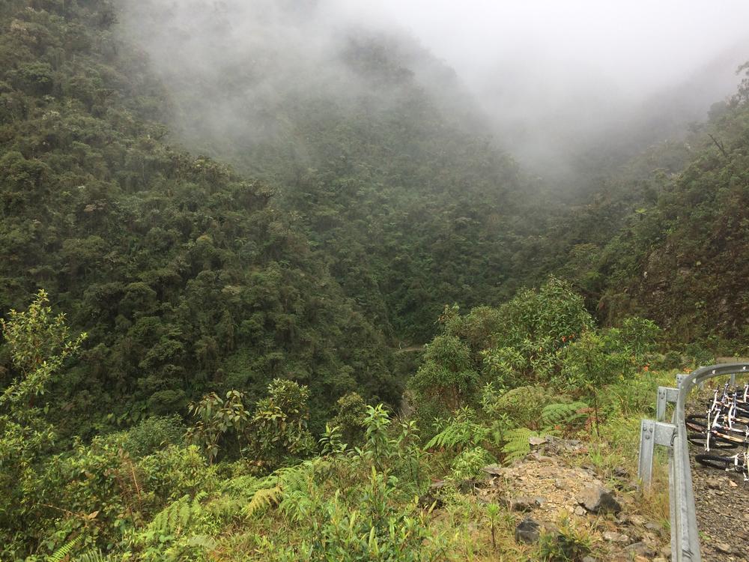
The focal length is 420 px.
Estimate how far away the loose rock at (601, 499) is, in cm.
324.4
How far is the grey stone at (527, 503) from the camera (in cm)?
346.3
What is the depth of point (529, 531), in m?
2.990
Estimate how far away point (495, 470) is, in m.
4.168
